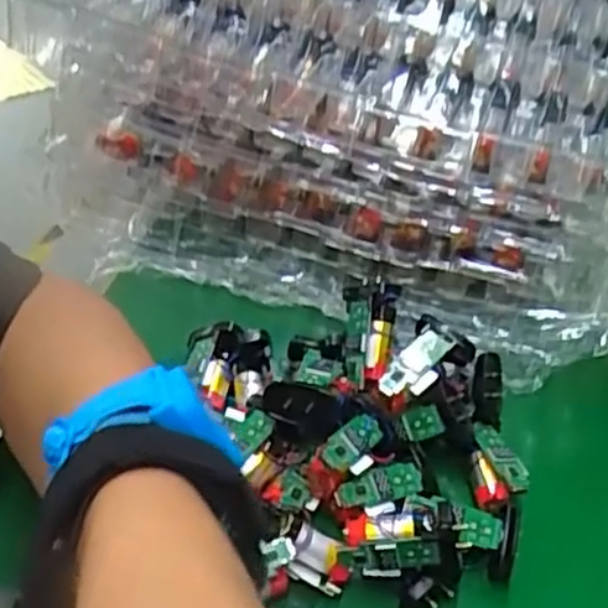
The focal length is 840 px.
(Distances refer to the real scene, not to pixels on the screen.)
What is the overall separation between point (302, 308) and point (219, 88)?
133mm

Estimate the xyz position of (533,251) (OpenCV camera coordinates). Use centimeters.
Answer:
(11.9, -2.7, 43.5)

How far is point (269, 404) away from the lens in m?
0.36

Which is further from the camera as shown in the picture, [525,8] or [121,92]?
[525,8]

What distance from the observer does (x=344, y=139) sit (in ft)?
1.37

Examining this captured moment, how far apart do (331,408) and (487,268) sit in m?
0.14

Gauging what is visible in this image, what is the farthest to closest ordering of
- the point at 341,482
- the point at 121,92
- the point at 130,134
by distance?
the point at 130,134 > the point at 121,92 > the point at 341,482

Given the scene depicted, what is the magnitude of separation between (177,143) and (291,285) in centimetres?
10.2

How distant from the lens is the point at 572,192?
40.1cm

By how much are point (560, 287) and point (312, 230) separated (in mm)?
140

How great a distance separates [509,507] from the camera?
37.1cm

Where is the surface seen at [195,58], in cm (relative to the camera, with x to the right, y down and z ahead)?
(-5.3, -11.9, 41.9)

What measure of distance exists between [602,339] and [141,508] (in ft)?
1.04

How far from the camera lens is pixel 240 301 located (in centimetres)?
49.5

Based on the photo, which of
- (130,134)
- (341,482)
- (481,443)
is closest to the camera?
(341,482)

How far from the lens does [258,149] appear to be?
461mm

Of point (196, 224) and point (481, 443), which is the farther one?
point (196, 224)

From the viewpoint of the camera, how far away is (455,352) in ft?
1.33

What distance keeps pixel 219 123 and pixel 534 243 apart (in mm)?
176

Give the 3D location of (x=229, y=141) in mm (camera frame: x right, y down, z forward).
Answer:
(-41, -89, 469)

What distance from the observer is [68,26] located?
0.42 meters

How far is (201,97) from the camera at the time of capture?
0.44 metres

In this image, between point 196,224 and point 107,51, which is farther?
point 196,224
